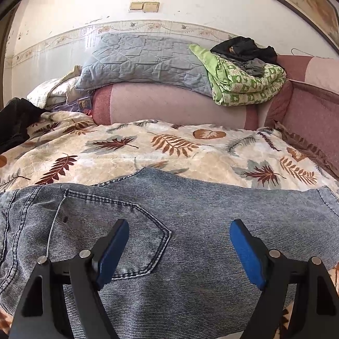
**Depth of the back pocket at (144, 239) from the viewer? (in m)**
0.156 m

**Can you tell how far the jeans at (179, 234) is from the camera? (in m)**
0.167 m

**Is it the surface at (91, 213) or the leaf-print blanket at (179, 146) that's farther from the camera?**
the leaf-print blanket at (179, 146)

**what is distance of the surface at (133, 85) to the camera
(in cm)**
61.0 cm

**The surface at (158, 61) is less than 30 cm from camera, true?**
no

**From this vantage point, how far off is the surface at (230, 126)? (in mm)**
700 mm

